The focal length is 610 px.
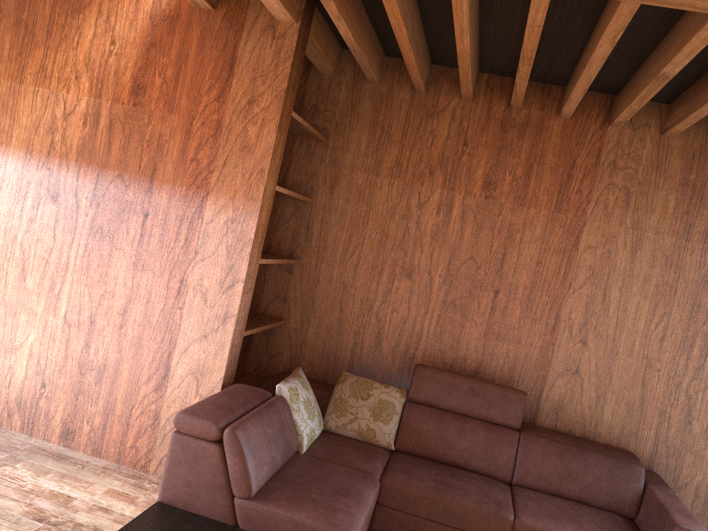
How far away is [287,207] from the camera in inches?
149

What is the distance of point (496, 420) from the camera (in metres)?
3.31

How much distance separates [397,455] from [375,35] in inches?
88.3

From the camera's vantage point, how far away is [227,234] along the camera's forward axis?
2959 millimetres

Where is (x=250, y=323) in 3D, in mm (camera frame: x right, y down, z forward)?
(-622, 301, 3364)

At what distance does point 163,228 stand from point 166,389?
0.79 metres

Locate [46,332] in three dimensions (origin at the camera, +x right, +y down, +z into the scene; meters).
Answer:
(-1.63, 0.33, 3.14)

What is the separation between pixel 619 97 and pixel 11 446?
3.60 meters

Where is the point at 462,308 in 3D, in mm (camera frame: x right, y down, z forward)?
(578, 232, 3587)

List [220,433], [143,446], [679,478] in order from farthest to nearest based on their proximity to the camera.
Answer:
[679,478] > [143,446] > [220,433]

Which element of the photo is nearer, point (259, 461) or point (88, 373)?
point (259, 461)

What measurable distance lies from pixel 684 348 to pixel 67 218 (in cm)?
335

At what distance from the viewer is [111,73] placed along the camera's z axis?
10.1 feet

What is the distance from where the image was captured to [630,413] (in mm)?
3420

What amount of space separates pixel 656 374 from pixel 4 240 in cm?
357

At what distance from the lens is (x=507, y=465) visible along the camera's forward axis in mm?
3186

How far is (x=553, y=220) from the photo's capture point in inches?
137

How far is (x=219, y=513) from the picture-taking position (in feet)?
7.79

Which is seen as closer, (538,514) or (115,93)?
(538,514)

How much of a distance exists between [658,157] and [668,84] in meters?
0.46

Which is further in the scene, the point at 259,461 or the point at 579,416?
the point at 579,416

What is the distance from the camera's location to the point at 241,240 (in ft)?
9.67

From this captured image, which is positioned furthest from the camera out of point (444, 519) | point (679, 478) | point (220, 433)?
point (679, 478)
